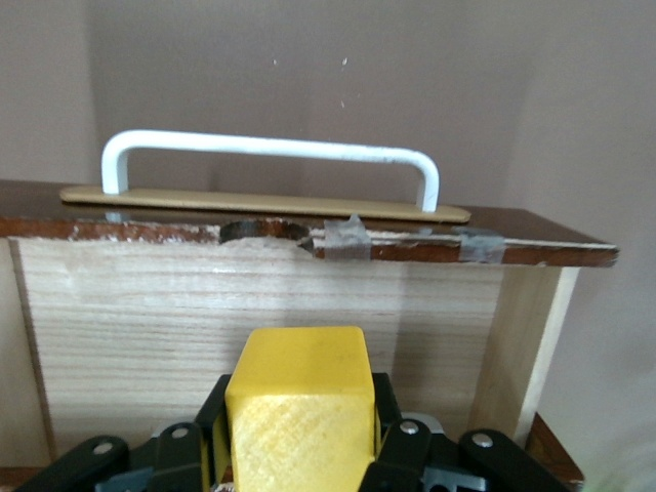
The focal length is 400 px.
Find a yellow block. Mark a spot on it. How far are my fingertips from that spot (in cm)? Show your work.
Where the fingertips would meet: at (304, 392), depth: about 16.4 cm
Yellow block: at (299, 394), depth: about 12.1 cm
Ahead = object depth - fingertip depth = 12.1 - 16.4 = -4.3 cm
Right of the fingertips: about 0.1 cm
Down from the fingertips: about -1.5 cm
Straight-line distance = sqrt(ahead^2 + right^2 + down^2) = sqrt((-4.3)^2 + 0.1^2 + (-1.5)^2) = 4.6 cm
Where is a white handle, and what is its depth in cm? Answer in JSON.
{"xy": [119, 146], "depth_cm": 18.1}
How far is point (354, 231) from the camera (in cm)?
16.7
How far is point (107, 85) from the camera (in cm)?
30.0
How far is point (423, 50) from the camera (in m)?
0.312
